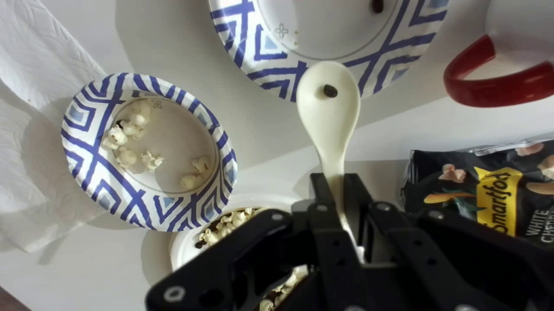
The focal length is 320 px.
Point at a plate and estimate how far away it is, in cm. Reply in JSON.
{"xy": [281, 35], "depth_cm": 24.2}
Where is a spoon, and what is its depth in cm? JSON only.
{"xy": [327, 93], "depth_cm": 17.4}
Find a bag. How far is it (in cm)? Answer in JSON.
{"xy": [489, 182], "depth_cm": 24.7}
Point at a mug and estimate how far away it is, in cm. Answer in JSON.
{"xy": [518, 40], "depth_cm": 18.5}
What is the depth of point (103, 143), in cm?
29.5
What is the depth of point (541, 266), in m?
0.092
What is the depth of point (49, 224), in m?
0.368
